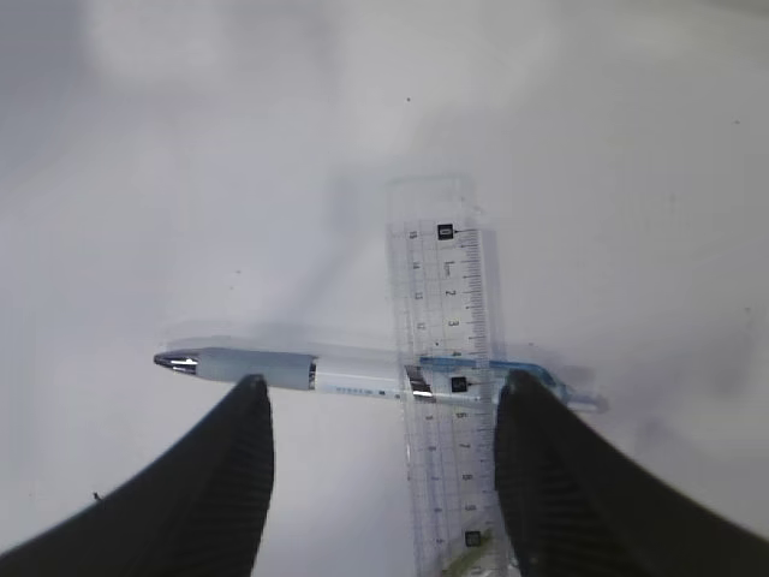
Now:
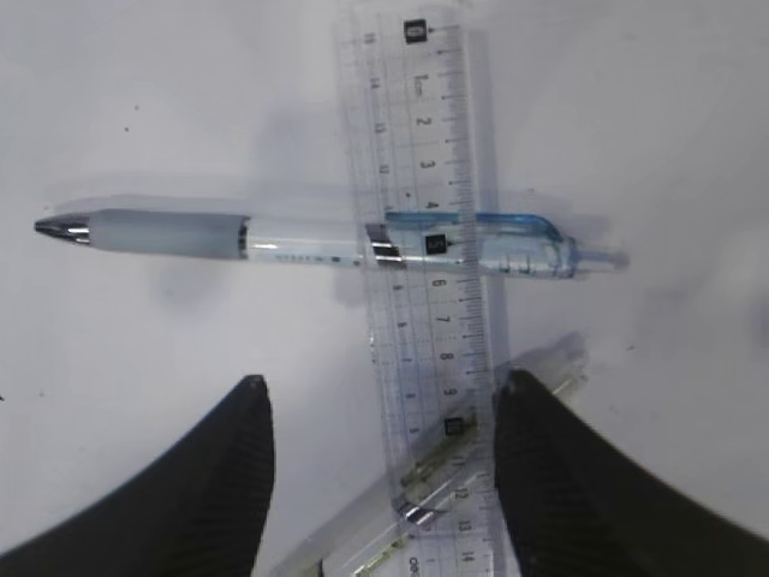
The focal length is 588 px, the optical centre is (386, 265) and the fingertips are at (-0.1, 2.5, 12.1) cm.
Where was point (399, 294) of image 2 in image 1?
[430, 423]
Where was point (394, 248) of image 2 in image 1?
[427, 385]
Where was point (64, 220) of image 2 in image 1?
[176, 355]
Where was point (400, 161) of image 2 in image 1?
[433, 320]
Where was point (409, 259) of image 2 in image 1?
[438, 395]
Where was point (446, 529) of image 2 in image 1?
out of view
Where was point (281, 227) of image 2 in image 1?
[341, 366]
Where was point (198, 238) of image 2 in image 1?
[278, 372]
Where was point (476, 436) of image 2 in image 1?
[491, 548]
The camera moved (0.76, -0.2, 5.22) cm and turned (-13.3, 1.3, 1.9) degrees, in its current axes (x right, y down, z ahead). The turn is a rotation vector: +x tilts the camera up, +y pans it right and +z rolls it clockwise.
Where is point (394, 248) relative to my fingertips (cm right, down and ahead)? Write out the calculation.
Same point in image 1: (427, 385)
Lens distortion: small
With the camera's turn undone = (427, 385) rotated by (13.3, -1.3, -1.9) degrees = (415, 246)
Disparity in x = 415 − 394 = 21 px
Pixels from centre = 415 − 386 = 29 px
Depth = (focal length × move right − pixels from centre × move ahead) / disparity = (588 × 0.76 − 29 × 5.22) / 21 = (446.88 − 151.38) / 21 = 295.5 / 21 = 14.1 cm
Right of the camera = (x − centre x) × depth / focal length = (394 − 386) × 14.1 / 588 = 0.2 cm
Down from the camera = (y − centre y) × depth / focal length = (248 − 265) × 14.1 / 588 = -0.4 cm
Offset = (right, down, depth) − fingertips = (0.2, -0.4, 14.1) − (-0.1, 2.5, 12.1) = (0.3, -2.9, 2.0) cm
Between the fingers? no
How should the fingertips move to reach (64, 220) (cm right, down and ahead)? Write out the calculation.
Same point in image 1: (176, 355)
Lens distortion: small
With the camera's turn undone = (176, 355) rotated by (13.3, -1.3, -1.9) degrees = (164, 225)
Disparity in x = 164 − 64 = 100 px
Pixels from centre = 164 − 386 = -222 px
Depth = (focal length × move right − pixels from centre × move ahead) / disparity = (588 × 0.76 − (-222) × 5.22) / 100 = (446.88 − (-1158.84)) / 100 = 1605.72 / 100 = 16.1 cm
Right of the camera = (x − centre x) × depth / focal length = (64 − 386) × 16.1 / 588 = -8.8 cm
Down from the camera = (y − centre y) × depth / focal length = (220 − 265) × 16.1 / 588 = -1.2 cm
Offset = (right, down, depth) − fingertips = (-8.8, -1.2, 16.1) − (-0.1, 2.5, 12.1) = (-8.7, -3.7, 4.0) cm
Between the fingers? no
